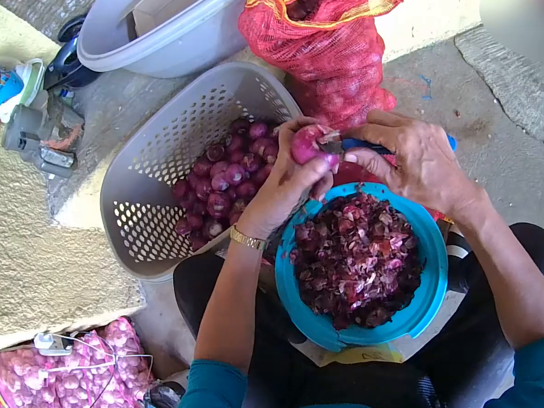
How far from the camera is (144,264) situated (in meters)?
0.55

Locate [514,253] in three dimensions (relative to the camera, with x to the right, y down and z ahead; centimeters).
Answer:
(23.6, 4.4, 19.9)

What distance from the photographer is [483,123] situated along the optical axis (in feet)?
2.31

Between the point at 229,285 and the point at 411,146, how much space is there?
0.25 m

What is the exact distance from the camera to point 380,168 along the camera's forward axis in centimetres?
26.6

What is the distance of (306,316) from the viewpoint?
64.7 centimetres

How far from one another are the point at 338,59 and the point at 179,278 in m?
0.47

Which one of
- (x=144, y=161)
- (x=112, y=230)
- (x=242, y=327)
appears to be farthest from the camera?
(x=144, y=161)

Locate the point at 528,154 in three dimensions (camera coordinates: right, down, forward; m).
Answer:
(0.831, -0.188, 0.637)

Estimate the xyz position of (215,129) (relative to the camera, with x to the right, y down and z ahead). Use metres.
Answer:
(-0.144, -0.186, 0.685)

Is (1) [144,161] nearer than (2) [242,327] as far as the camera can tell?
No

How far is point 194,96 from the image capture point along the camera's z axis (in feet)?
1.79

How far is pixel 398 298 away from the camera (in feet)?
2.11

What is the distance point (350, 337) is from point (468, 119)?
0.75 metres

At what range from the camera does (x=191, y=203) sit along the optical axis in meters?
0.78

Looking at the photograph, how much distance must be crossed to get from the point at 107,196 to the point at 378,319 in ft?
2.35

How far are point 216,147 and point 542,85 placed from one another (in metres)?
1.15

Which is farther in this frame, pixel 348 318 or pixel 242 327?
pixel 348 318

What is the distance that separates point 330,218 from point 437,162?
1.425ft

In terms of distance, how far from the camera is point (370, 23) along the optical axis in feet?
1.43

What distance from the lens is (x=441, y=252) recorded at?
545 mm

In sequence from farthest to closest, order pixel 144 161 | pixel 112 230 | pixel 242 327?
pixel 144 161 → pixel 112 230 → pixel 242 327
